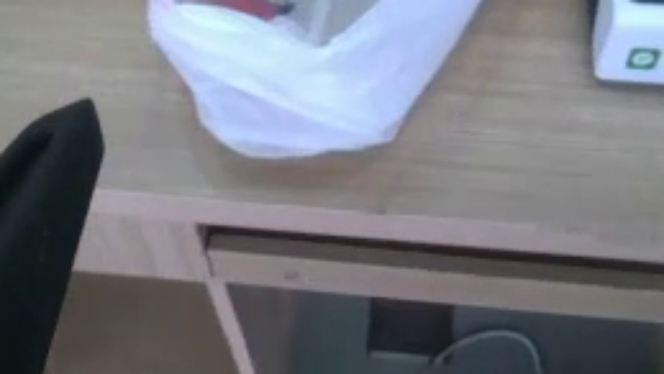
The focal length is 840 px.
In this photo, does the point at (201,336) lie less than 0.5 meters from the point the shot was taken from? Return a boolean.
False

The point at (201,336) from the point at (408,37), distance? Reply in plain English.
Looks like 0.709 meters.

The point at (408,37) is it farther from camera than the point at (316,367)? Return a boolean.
False

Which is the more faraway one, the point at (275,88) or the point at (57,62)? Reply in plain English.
That would be the point at (57,62).

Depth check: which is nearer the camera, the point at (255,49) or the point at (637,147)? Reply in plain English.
Should be the point at (255,49).

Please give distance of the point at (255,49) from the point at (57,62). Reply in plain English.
It's about 0.176 meters.

